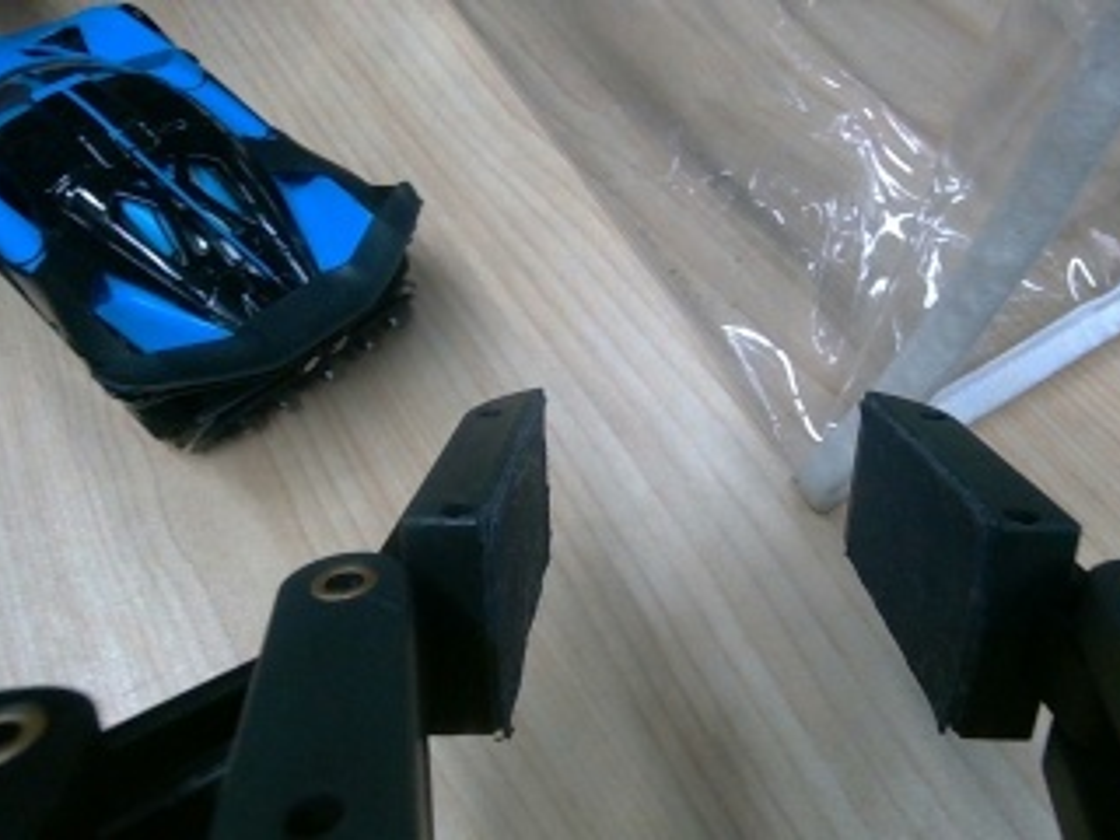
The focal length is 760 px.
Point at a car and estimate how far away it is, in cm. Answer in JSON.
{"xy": [197, 246], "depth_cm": 14.7}
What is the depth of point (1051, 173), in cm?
9.2
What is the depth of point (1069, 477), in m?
0.171
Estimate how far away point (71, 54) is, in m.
0.173
